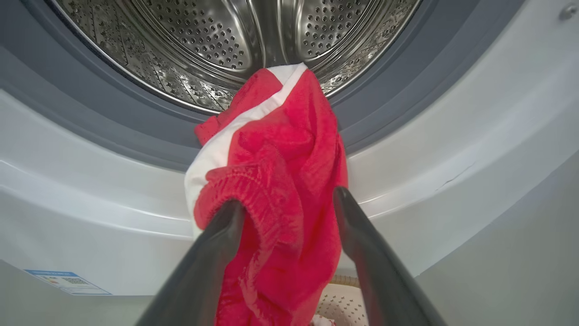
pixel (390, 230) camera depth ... 235 mm
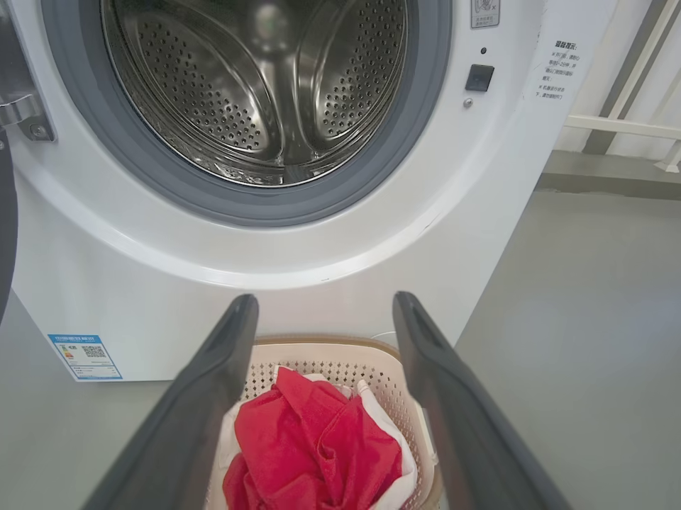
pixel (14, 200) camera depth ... 279 mm
